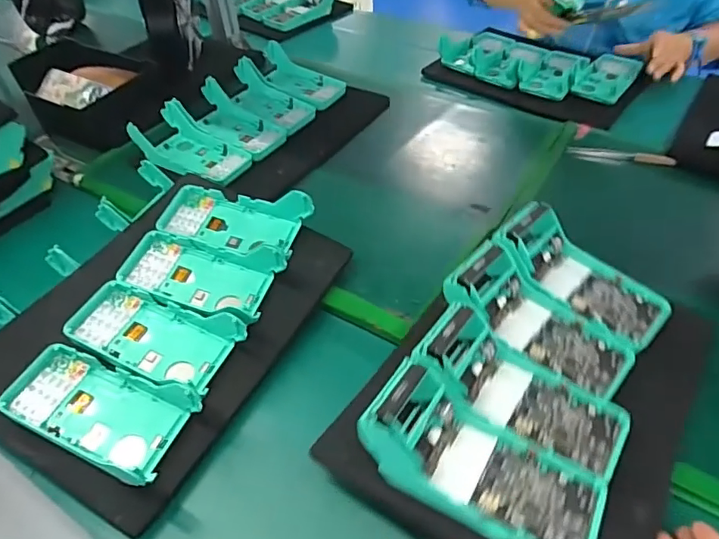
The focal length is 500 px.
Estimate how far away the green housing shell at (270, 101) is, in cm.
81.5
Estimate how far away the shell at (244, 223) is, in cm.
57.2
